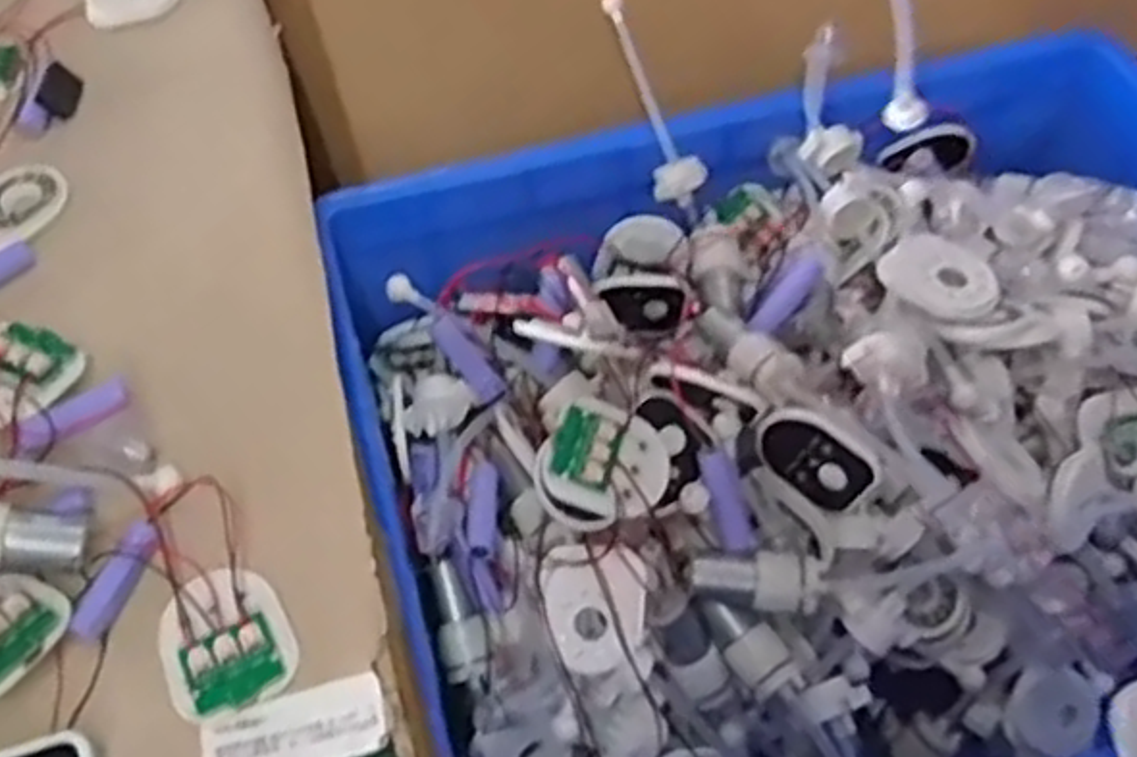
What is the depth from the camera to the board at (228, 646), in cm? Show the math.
Edge pixels: (197, 574), (249, 709)
Physical size across the view ≈ 5.8 cm
Size in the image = √((249 - 197)² + (709 - 574)²) = 145 px
Focal length ≈ 1120 px
Depth = focal length · physical size / size in the image = 1120 · 5.8 / 145 = 44.8 cm
